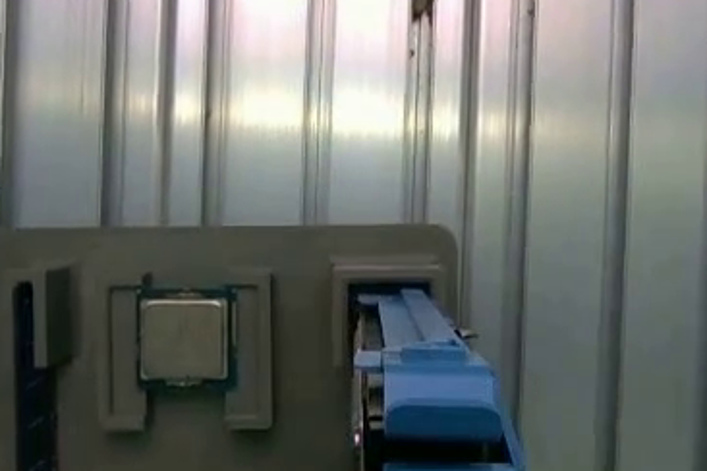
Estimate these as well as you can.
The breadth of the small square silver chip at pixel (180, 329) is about 1.3 inches.
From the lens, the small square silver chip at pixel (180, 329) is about 11.1 inches away.
